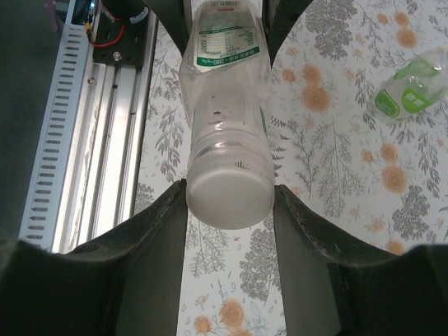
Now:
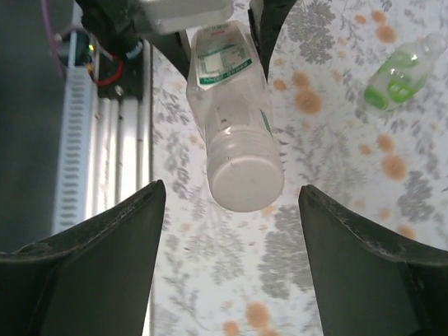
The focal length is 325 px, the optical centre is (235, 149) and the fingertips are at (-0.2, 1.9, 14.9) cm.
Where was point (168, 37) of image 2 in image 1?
[170, 3]
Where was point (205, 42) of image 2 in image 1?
[210, 17]
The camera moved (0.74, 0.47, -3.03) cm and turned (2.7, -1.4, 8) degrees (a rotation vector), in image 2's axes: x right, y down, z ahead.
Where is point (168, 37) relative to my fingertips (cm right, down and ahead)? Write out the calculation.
Same point in image 1: (170, 3)
Lens distortion: small
Without the rotation = (170, 3) rotated by (-2.7, 1.4, -8) degrees = (161, 31)
Shift in x = 161 - 168 = -7 px, too small to triangulate
Estimated depth: about 22.7 cm
Right of the camera = (x - centre x) * depth / focal length = (168 - 235) * 22.7 / 325 = -4.7 cm
Down from the camera = (y - centre y) * depth / focal length = (37 - 149) * 22.7 / 325 = -7.8 cm
From the fingertips = (right, down, depth) - fingertips = (-4.7, -7.8, 22.7) - (-0.2, 1.9, 14.9) = (-4.5, -9.7, 7.8) cm
Between the fingers? no
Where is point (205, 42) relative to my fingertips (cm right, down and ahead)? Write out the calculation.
Same point in image 1: (210, 17)
Lens distortion: small
Without the rotation = (210, 17) rotated by (-2.7, 1.4, -8) degrees = (202, 39)
Shift in x = 202 - 205 = -3 px, too small to triangulate
Estimated depth: about 26.9 cm
Right of the camera = (x - centre x) * depth / focal length = (205 - 235) * 26.9 / 325 = -2.5 cm
Down from the camera = (y - centre y) * depth / focal length = (42 - 149) * 26.9 / 325 = -8.9 cm
From the fingertips = (right, down, depth) - fingertips = (-2.5, -8.9, 26.9) - (-0.2, 1.9, 14.9) = (-2.3, -10.8, 12.0) cm
Between the fingers? no
